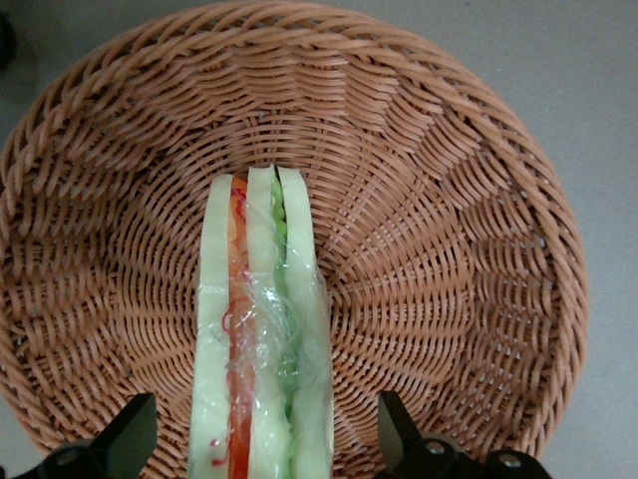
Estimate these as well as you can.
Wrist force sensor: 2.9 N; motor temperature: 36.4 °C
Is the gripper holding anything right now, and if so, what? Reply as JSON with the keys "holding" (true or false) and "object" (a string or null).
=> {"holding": false, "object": null}
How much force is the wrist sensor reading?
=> The wrist force sensor is reading 2.9 N.
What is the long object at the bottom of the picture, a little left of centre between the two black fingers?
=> It is a sandwich wrapped in clear plastic.
Q: distance between the basket at <450, 201> and the sandwich at <262, 329>? In inches, please. Just the number.
=> 4.7
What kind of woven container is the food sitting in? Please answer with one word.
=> Basket
